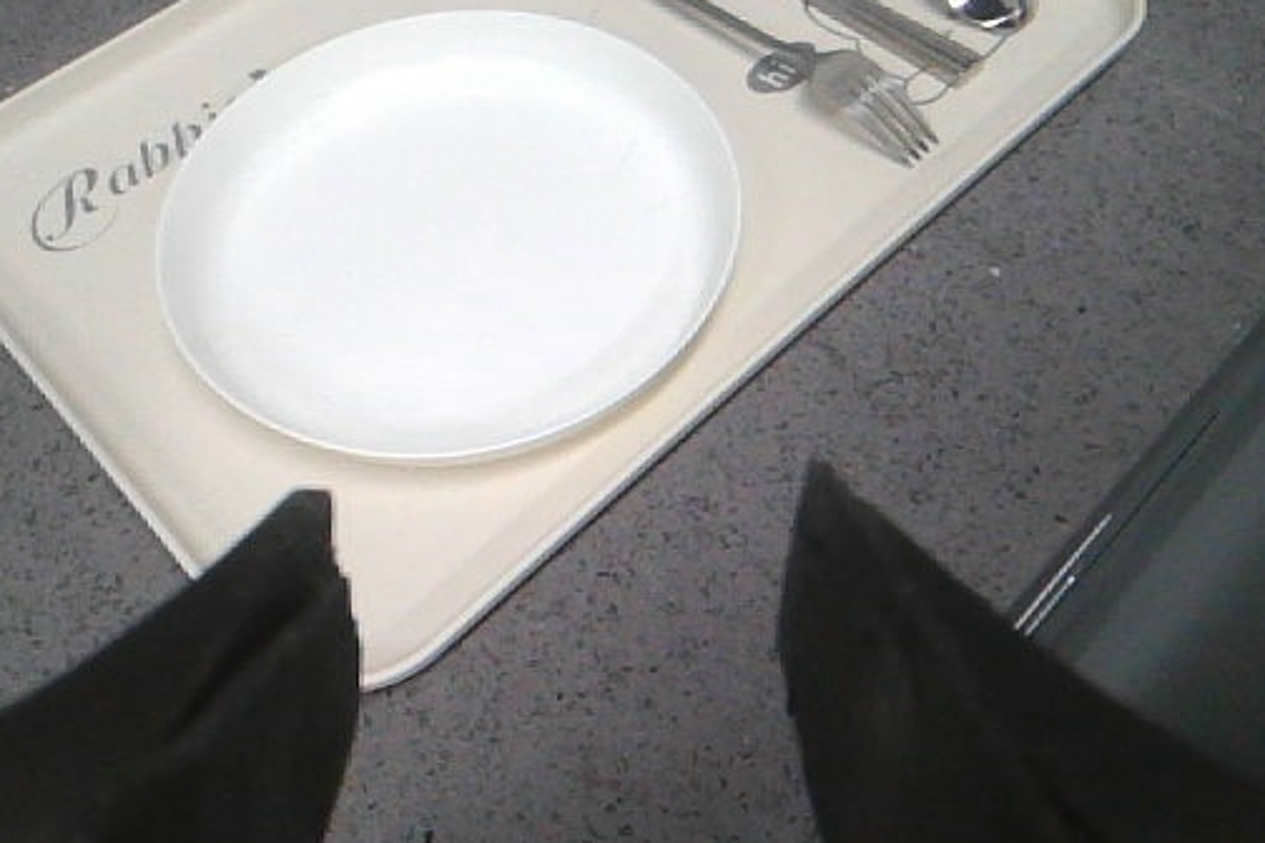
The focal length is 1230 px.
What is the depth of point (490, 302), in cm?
38.4
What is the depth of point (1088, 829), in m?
0.07
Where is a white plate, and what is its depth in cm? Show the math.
Location: (453, 232)
Endpoints: (159, 237), (736, 237)
Span in the image = 736 - 159 = 577 px
Real span: about 18.1 cm
Depth = focal length * real span / span in the image = 1230 * 18.1 / 577 = 38.6 cm
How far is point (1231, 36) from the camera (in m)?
0.43
